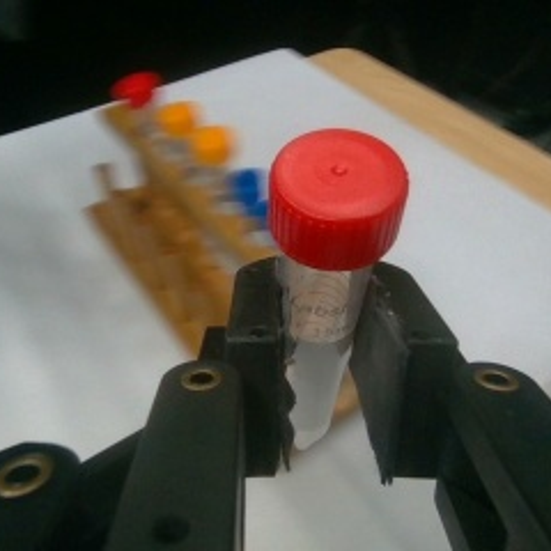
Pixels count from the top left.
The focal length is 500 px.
Operator: I'm about to grab the cap located at 340,180. How wide is it (inches)?
Robot: Close to 0.6 in.
